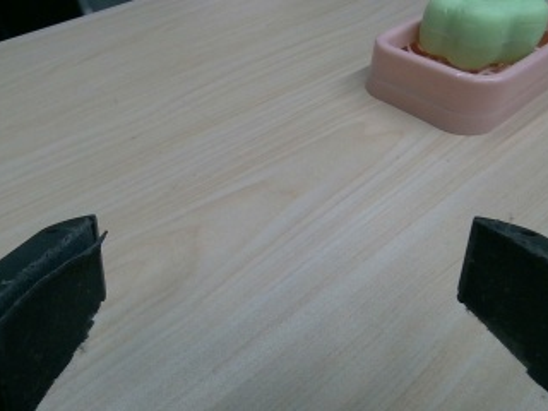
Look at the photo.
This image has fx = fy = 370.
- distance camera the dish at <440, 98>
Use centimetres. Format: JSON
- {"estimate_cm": 22.1}
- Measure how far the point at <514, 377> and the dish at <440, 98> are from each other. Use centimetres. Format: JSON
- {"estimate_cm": 14.9}
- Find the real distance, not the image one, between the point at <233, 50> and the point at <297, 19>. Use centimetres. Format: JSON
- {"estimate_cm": 7.7}
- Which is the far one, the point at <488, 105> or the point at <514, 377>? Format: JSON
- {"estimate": "point at <488, 105>"}
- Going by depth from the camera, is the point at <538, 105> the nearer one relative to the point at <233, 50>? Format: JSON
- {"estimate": true}
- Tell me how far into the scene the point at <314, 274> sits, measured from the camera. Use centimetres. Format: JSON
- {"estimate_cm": 16.7}
